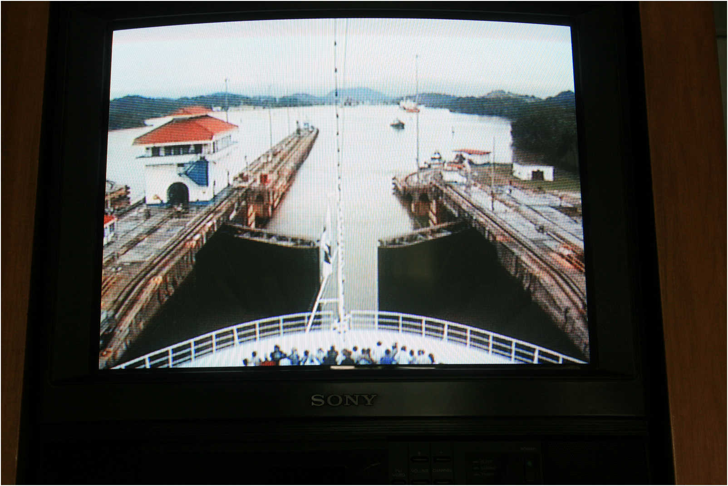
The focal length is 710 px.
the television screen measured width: 39.0 cm.
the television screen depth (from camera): 58.7 cm.
